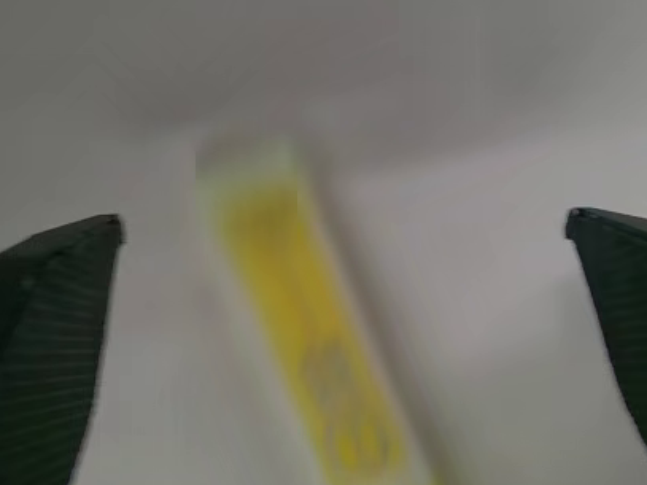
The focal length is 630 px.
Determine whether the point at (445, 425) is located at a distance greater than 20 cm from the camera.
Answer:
Nope
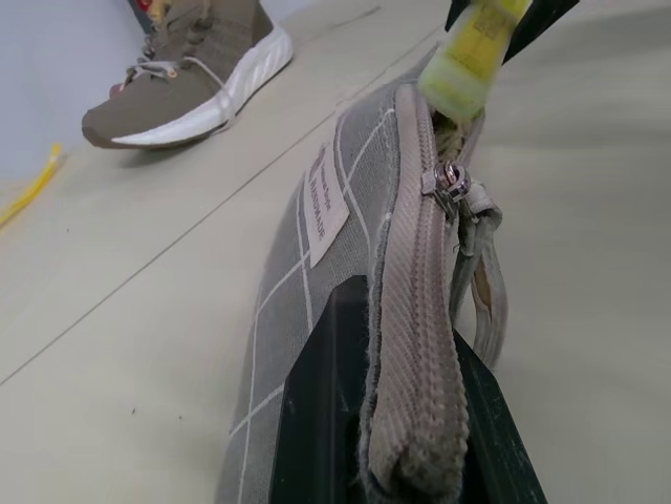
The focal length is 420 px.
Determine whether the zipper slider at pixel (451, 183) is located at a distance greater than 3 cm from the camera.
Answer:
Yep
